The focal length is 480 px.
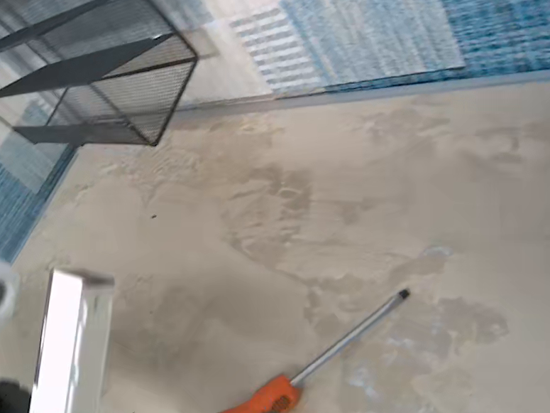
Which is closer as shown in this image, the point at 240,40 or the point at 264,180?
the point at 264,180

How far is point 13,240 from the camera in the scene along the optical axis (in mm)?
787

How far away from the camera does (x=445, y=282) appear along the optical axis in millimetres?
384

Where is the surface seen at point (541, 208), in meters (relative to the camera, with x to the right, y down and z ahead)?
(0.158, -0.001, 0.385)

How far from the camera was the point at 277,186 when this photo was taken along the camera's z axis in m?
0.51

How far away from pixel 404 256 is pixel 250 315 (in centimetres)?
12.7

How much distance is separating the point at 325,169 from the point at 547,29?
0.18 m

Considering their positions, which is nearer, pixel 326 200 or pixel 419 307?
pixel 419 307

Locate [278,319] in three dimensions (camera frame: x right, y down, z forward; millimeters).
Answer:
(-2, 86, 424)

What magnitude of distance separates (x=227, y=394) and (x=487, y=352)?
0.18 metres

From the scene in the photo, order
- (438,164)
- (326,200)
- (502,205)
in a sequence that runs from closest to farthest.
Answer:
(502,205), (438,164), (326,200)

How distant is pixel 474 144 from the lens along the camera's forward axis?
43.4 cm

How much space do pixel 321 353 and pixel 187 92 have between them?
15.83 inches

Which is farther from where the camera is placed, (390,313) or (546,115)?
(546,115)

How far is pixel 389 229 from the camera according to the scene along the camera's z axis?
16.68 inches

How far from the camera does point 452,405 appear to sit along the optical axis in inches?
13.46

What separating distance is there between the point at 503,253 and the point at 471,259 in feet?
0.06

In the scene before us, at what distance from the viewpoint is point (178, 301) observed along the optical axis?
0.48m

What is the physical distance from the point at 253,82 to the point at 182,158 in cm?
12.3

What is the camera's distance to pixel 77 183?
0.73m

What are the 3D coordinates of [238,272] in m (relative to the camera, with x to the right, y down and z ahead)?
(-0.038, 0.058, 0.470)

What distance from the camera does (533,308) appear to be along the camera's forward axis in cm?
35.4

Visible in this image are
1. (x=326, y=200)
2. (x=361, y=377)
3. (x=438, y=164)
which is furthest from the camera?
(x=326, y=200)
